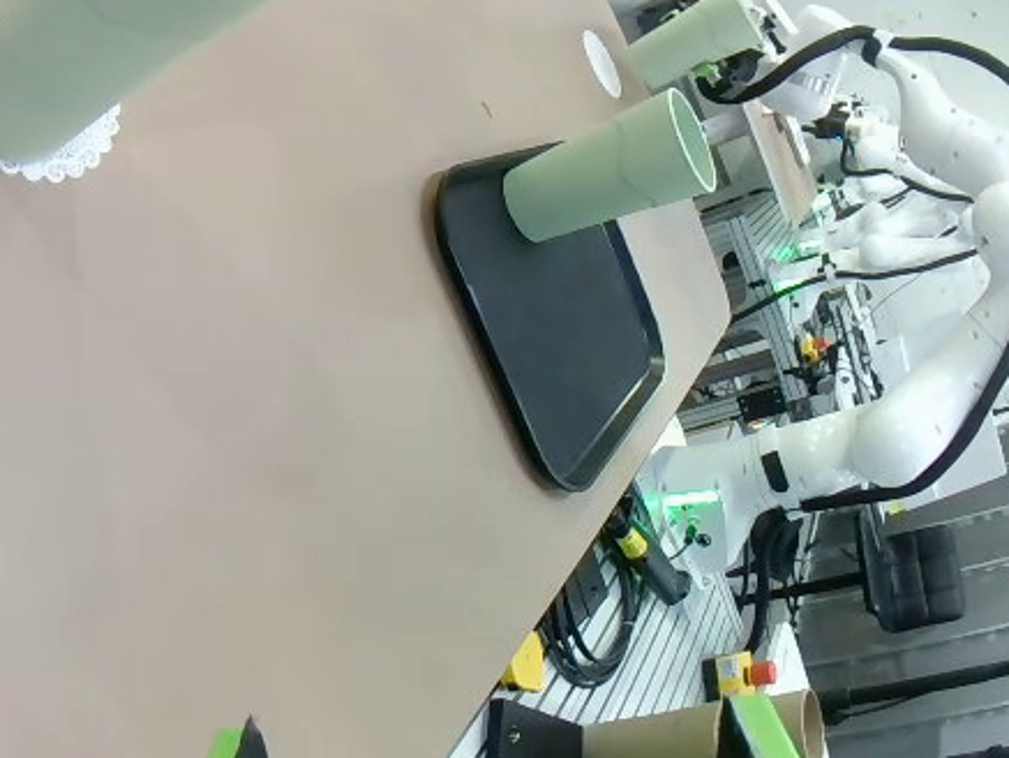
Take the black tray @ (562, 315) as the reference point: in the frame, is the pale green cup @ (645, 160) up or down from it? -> up
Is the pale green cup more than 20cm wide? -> No
